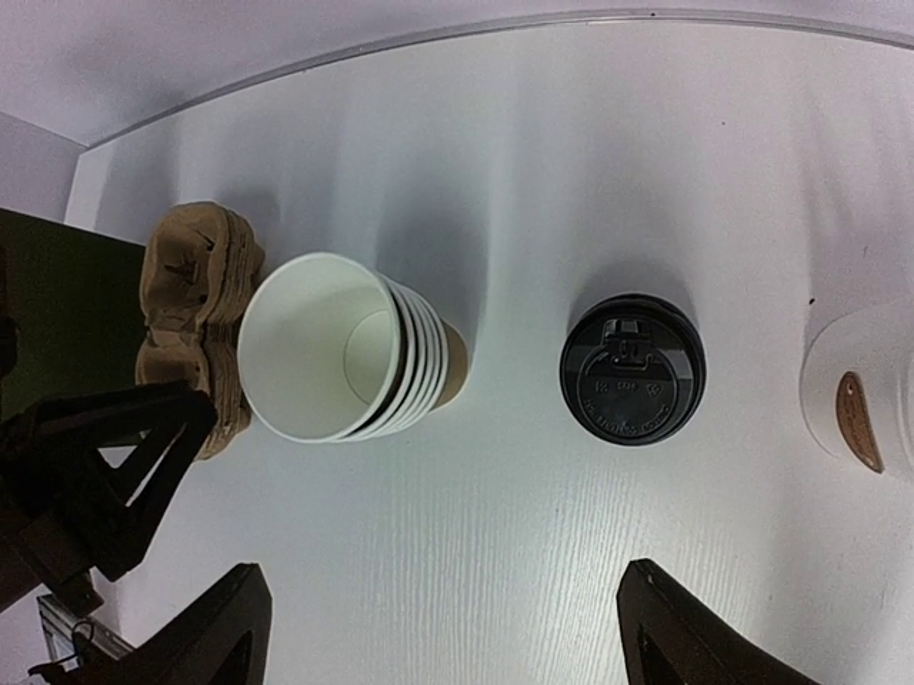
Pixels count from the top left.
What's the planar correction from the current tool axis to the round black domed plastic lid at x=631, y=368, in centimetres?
right: 10.9 cm, then down: 4.5 cm

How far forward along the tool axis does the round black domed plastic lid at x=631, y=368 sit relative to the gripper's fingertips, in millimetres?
173 mm

